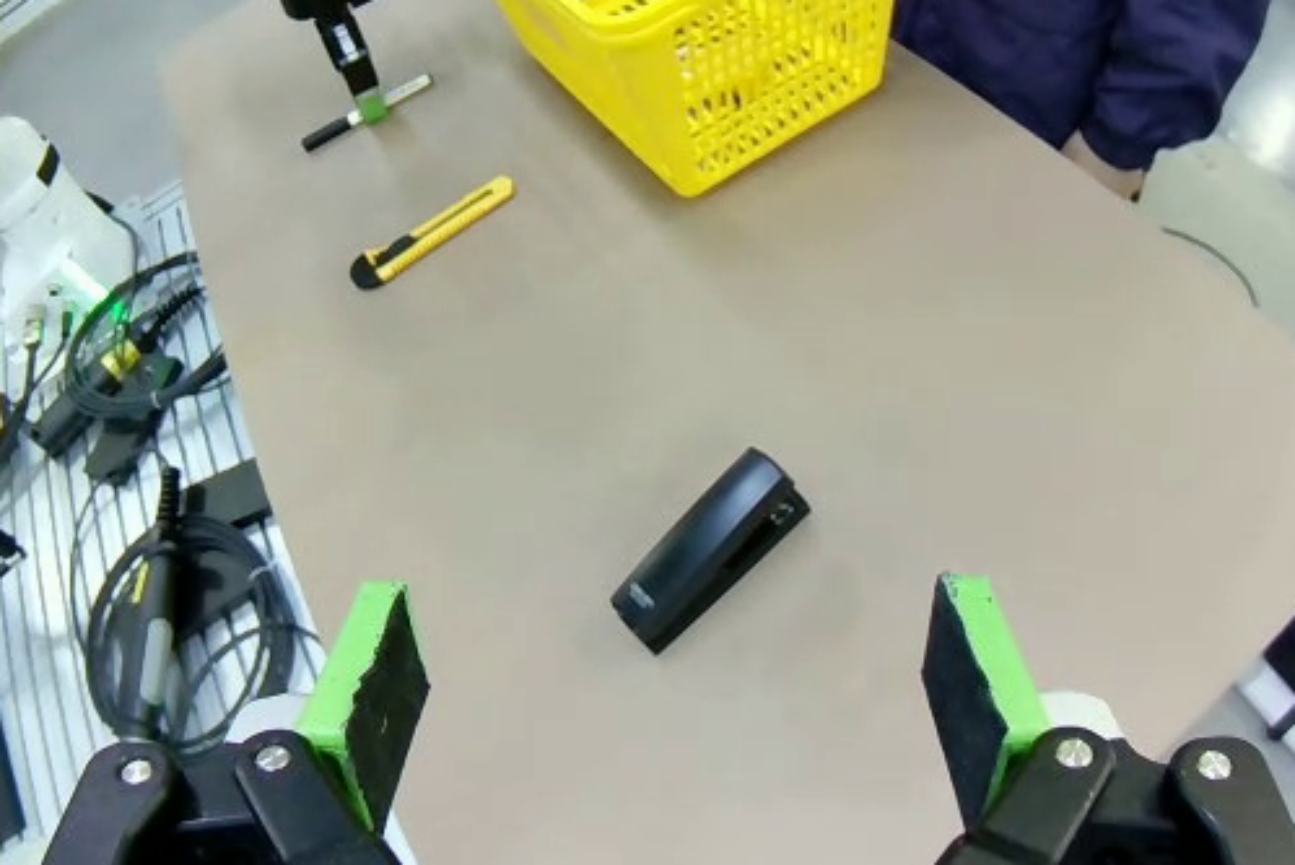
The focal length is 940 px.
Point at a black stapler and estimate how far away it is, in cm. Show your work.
Position in the image: (753, 505)
Edges: (630, 628), (784, 474)
Apparent span = sqrt((784 - 630)^2 + (628 - 474)^2) = 218 px
Actual span ≈ 11.3 cm
Distance from the camera = focal length * actual span / apparent span = 940 * 11.3 / 218 = 48.7 cm
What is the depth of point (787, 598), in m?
0.488
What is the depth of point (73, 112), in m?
2.860
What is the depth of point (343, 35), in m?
0.743
